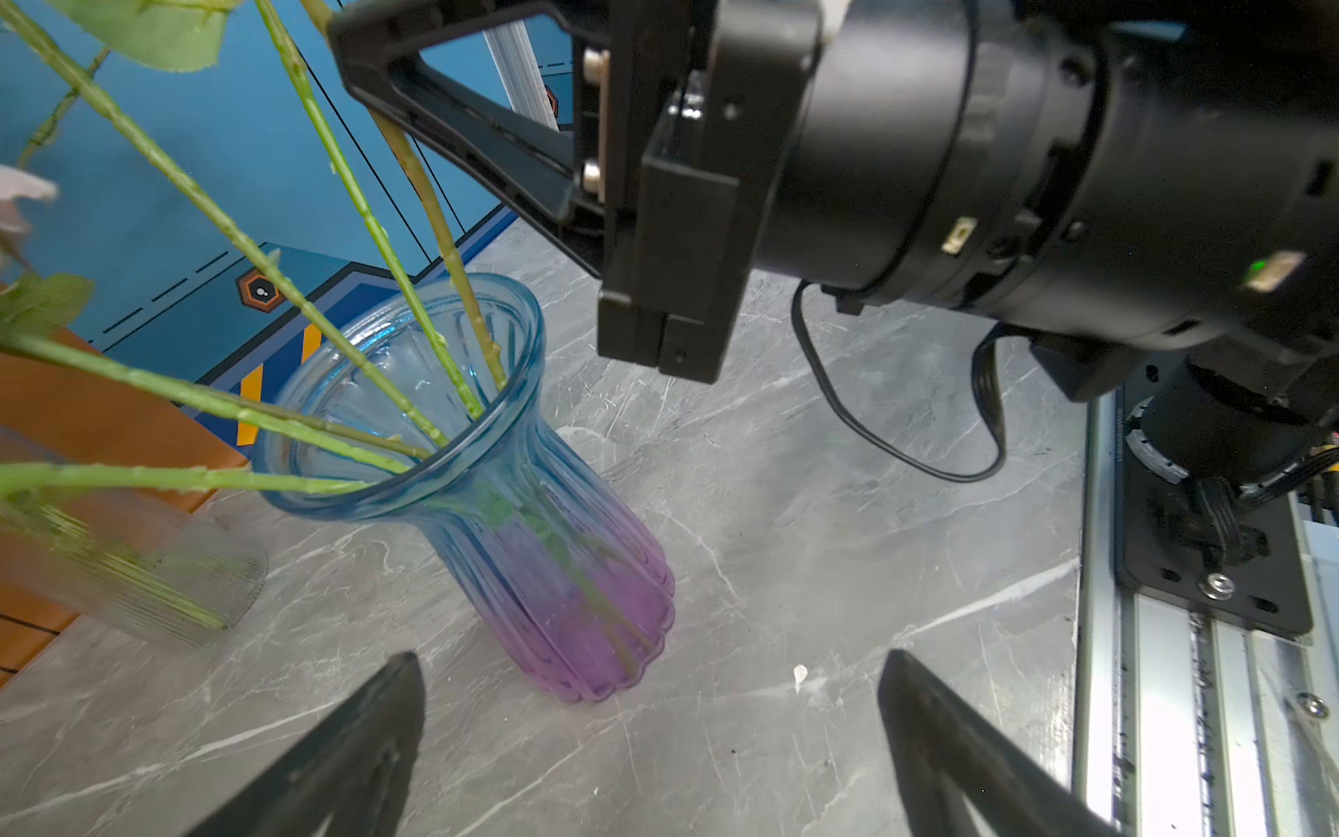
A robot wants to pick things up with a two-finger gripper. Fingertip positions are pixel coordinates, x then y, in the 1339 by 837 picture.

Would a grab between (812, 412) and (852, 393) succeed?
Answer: Yes

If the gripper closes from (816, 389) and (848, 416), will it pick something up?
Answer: No

